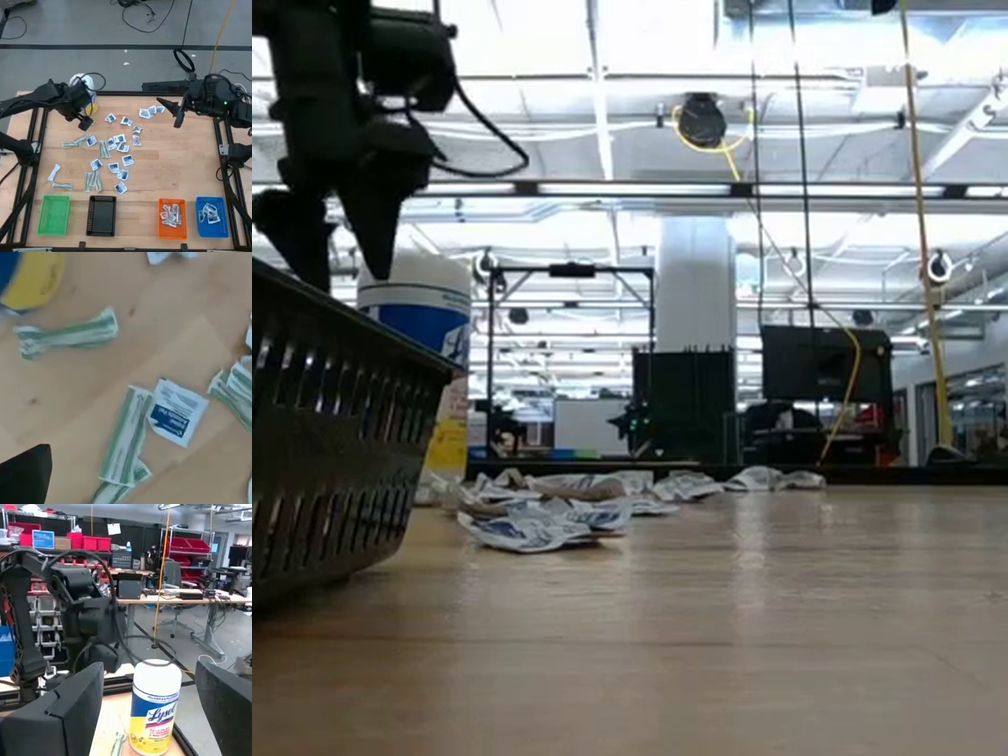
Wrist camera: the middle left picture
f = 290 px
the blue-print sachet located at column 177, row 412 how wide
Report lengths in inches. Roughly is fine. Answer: roughly 2 inches
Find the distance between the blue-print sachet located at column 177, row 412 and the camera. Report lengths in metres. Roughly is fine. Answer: That's 0.25 metres.
